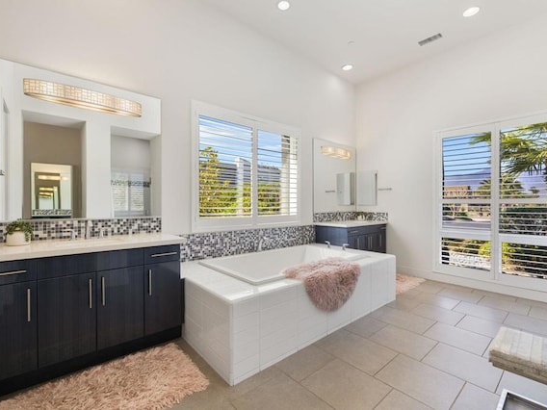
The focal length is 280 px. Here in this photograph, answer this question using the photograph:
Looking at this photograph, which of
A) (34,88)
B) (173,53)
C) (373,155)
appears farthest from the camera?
(373,155)

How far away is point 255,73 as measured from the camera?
3.77m

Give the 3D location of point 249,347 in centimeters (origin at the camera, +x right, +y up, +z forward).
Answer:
(-17, -103, 199)

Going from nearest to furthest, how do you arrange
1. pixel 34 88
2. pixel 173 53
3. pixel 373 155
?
pixel 34 88, pixel 173 53, pixel 373 155

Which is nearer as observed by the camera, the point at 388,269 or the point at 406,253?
the point at 388,269

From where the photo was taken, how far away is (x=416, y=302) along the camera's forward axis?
347 cm

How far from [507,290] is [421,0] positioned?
389 centimetres

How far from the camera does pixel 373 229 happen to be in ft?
15.7

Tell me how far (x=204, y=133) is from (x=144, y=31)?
45.1 inches

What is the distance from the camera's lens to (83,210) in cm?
248

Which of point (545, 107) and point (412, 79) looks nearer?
point (545, 107)

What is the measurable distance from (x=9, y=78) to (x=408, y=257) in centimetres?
553

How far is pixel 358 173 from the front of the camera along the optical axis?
542 cm

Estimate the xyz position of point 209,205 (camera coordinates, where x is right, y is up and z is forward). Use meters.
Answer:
(-0.76, -0.01, 3.28)

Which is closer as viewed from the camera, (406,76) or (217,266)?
(217,266)

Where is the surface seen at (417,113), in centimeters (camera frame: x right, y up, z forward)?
(244, 156, 469)

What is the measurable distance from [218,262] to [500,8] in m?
4.59

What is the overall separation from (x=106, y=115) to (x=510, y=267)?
17.2ft

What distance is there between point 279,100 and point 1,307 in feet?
12.2

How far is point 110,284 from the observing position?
6.85 ft

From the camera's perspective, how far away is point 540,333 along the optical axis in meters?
2.70

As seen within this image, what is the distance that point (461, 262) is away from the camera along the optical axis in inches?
166

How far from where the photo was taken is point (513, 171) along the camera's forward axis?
3.72 meters
